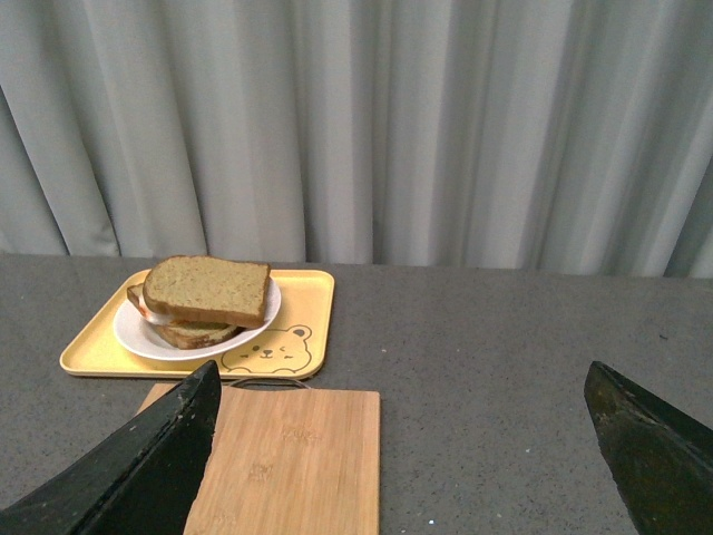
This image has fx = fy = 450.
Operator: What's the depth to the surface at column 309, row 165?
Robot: Approximately 673 mm
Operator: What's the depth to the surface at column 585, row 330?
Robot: Approximately 577 mm
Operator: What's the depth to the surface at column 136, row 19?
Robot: Approximately 543 mm
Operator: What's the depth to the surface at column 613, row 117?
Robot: Approximately 601 mm
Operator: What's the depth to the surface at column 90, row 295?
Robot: Approximately 650 mm
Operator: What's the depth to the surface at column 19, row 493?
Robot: Approximately 380 mm
